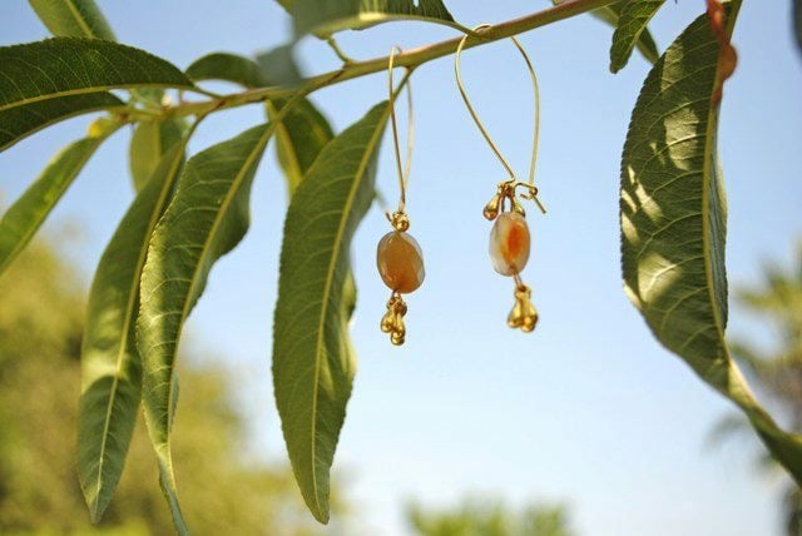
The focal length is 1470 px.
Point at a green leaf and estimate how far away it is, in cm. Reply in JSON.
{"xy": [322, 302], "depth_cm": 33.8}
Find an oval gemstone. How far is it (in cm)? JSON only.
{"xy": [509, 243], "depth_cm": 30.4}
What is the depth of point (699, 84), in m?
0.287
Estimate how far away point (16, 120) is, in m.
0.324
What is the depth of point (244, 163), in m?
0.347
